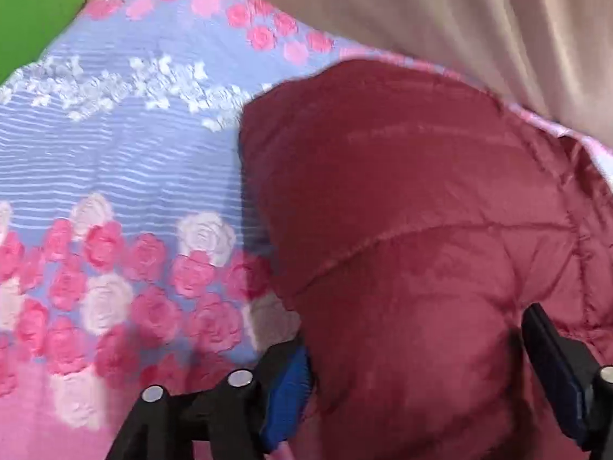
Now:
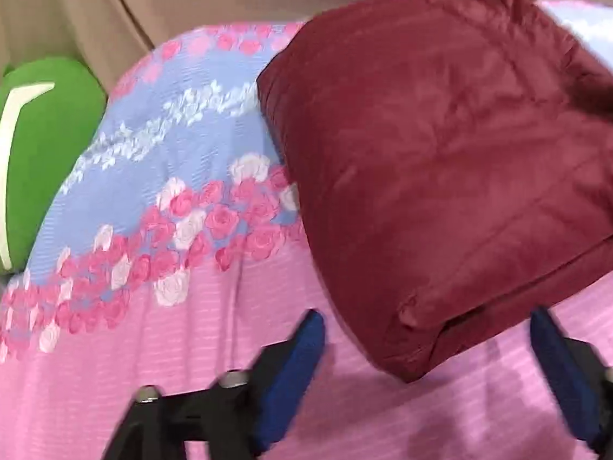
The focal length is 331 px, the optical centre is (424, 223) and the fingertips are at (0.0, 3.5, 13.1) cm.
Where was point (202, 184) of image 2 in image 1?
[136, 224]
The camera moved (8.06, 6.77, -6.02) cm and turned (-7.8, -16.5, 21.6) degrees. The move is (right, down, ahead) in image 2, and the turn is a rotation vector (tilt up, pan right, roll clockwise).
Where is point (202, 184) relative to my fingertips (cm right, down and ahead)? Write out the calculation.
Match in image 1: (136, 224)
Lens distortion: significant, but it mostly cancels in the depth
With the camera's turn undone = (136, 224) rotated by (7.8, 16.5, -21.6) degrees = (282, 255)
Disparity in x = 282 - 202 = 80 px
Pixels from centre = 282 - 424 = -142 px
Depth = (focal length * move right - pixels from centre * move ahead) / disparity = (331 * 8.06 - (-142) * (-6.02)) / 80 = (2667.86 - 854.84) / 80 = 1813.02 / 80 = 22.7 cm
Right of the camera ≈ -18.3 cm
Down from the camera ≈ -3.2 cm
From the fingertips = (right, down, depth) - fingertips = (-18.3, -3.2, 22.7) - (0.0, 3.5, 13.1) = (-18.3, -6.7, 9.6) cm
Between the fingers? no
